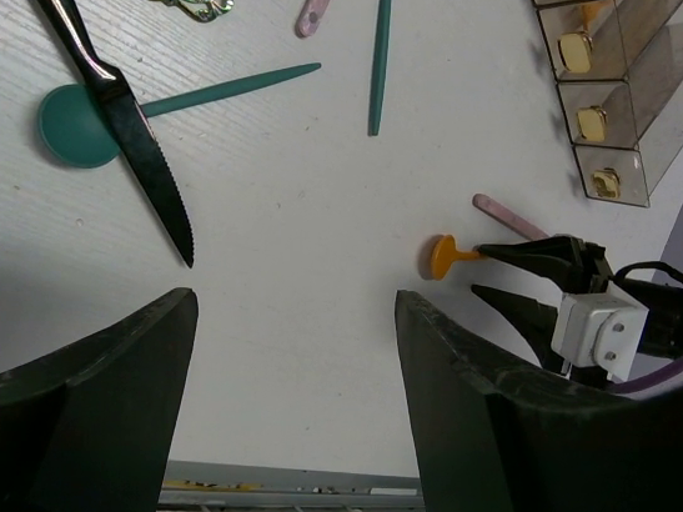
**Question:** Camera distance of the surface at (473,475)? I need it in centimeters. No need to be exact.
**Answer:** 8 cm

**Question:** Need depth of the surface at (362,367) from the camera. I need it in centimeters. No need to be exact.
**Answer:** 42 cm

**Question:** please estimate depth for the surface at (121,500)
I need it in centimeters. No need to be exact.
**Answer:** 9 cm

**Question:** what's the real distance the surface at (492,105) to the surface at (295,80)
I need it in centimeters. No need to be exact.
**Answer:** 21 cm

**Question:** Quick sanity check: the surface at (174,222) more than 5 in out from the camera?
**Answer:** yes

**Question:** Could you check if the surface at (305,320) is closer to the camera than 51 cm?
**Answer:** yes

